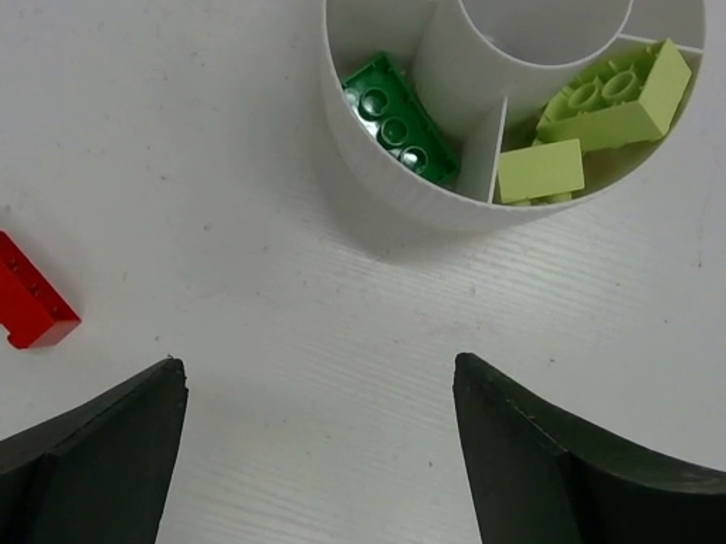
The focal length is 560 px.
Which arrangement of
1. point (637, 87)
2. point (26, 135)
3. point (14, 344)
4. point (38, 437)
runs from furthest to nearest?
point (26, 135) → point (14, 344) → point (637, 87) → point (38, 437)

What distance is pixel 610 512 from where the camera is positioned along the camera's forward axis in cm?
6.4

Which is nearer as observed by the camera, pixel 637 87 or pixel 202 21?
pixel 637 87

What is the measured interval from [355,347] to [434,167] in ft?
0.332

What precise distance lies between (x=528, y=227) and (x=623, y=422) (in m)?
0.119

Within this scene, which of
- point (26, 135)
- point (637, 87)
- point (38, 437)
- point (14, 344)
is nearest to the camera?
point (38, 437)

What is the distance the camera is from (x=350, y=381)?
29.5 centimetres

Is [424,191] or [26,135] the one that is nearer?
[424,191]

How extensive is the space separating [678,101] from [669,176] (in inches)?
4.49

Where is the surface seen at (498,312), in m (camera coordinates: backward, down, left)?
(-0.305, 0.022, -0.073)

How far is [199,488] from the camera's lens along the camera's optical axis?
285mm

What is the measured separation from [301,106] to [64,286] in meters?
0.157

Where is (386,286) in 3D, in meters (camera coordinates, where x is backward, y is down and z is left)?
(-0.300, 0.008, -0.012)

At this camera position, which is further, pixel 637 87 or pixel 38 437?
pixel 637 87

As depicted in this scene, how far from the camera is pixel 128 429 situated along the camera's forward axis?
105 mm

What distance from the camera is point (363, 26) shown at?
235mm

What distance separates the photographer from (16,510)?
0.225 feet

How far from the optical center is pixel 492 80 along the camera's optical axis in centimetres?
20.5

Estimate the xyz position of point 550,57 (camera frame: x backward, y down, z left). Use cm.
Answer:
(-24.4, -9.1, -7.9)

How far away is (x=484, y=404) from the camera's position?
11.8 centimetres

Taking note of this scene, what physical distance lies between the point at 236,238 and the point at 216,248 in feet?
0.038

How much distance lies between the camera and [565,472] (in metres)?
0.076

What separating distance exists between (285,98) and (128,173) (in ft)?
0.303
